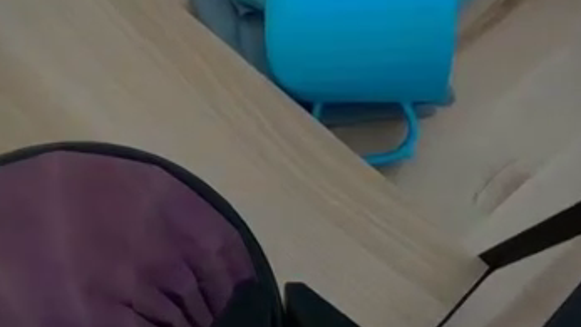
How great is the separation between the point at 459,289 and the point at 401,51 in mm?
120

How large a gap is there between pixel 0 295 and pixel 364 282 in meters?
0.188

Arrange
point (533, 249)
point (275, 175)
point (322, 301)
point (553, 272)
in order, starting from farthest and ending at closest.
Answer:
point (553, 272) → point (275, 175) → point (533, 249) → point (322, 301)

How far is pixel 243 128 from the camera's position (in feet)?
0.968

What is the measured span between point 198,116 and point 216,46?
0.046 meters

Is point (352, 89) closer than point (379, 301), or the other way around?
point (379, 301)

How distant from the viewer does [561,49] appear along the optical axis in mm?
383

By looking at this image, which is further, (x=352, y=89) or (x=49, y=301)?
(x=352, y=89)

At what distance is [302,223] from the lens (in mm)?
276

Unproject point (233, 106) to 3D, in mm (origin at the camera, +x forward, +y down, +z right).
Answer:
(300, -31, -32)

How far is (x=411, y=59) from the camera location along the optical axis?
0.933 feet

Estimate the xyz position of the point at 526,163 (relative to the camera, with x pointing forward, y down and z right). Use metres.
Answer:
(0.348, 0.001, 0.142)

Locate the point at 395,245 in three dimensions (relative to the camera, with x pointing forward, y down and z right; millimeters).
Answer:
(275, 41, 52)

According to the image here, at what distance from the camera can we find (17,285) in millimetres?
110

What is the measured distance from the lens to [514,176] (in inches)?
13.53

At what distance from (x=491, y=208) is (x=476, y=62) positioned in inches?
3.94

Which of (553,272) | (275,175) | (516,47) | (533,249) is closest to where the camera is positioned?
(533,249)

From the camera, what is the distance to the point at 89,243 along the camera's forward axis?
0.113 m

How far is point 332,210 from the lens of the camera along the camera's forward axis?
28.0cm

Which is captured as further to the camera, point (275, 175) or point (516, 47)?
point (516, 47)

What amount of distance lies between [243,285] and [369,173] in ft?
0.641

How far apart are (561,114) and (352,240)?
0.583 ft

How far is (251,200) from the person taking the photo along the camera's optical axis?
279mm
